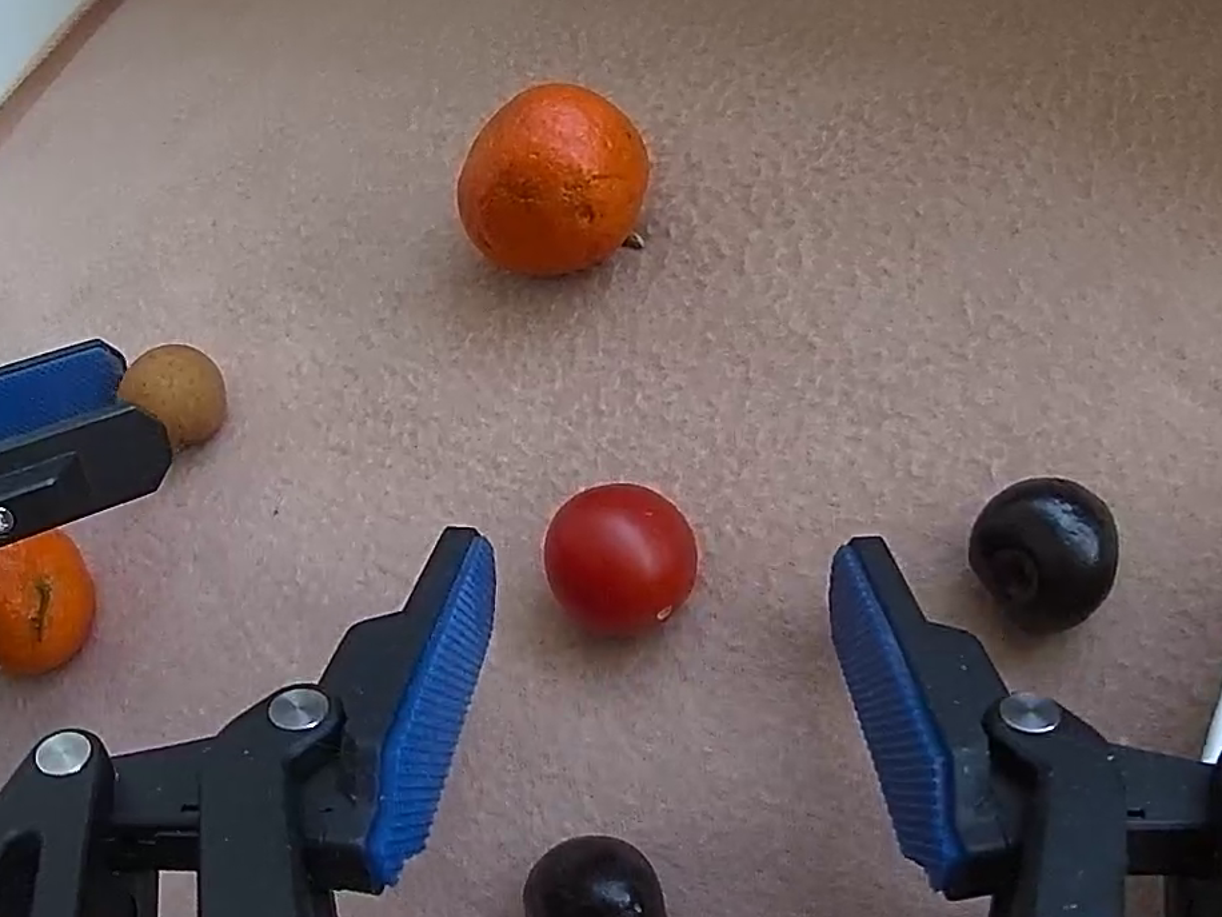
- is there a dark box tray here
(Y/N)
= N
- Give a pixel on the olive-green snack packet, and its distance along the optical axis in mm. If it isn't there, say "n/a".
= n/a
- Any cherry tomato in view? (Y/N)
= Y
